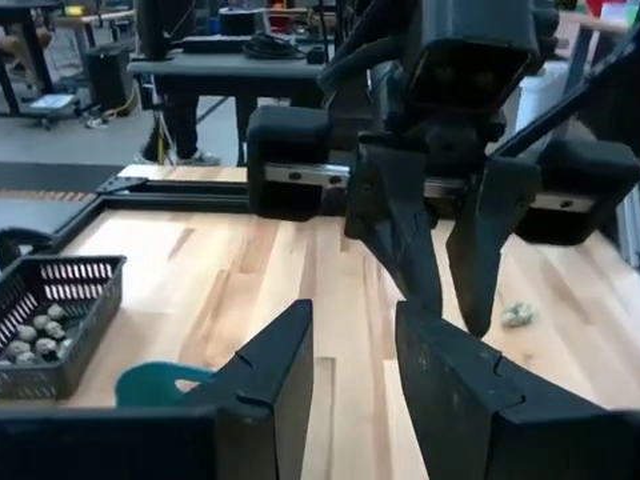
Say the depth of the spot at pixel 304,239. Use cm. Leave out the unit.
58.0

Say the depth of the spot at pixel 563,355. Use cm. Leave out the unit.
40.2

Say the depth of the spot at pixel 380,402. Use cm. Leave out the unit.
35.6

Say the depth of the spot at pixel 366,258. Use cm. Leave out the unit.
54.2

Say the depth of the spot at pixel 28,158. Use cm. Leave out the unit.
314.4

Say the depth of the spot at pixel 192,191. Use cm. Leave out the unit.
67.6

